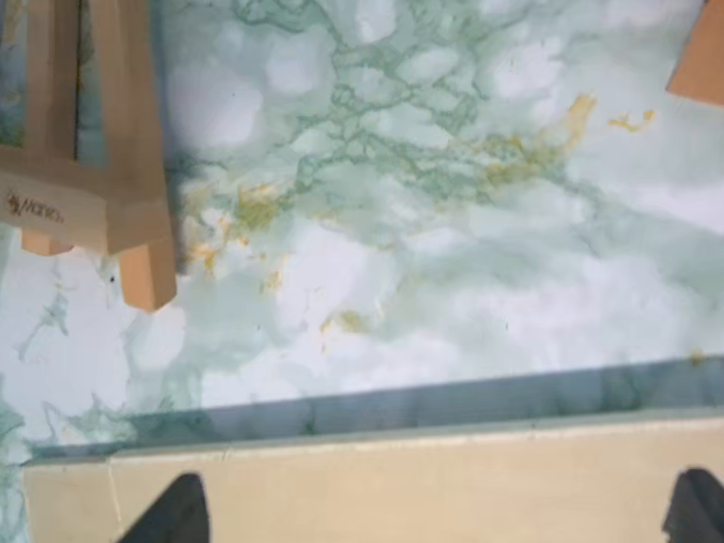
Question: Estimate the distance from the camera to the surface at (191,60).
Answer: In camera coordinates, the surface at (191,60) has a depth of 26.7cm.

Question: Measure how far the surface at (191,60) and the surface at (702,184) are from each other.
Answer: A straight line from the surface at (191,60) to the surface at (702,184) would be 20.3cm long.

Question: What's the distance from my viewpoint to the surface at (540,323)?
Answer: The z-distance from the camera to the surface at (540,323) is 21.5cm.

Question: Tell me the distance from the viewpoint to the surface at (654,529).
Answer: Measured from the camera, the surface at (654,529) is 19.7cm away.

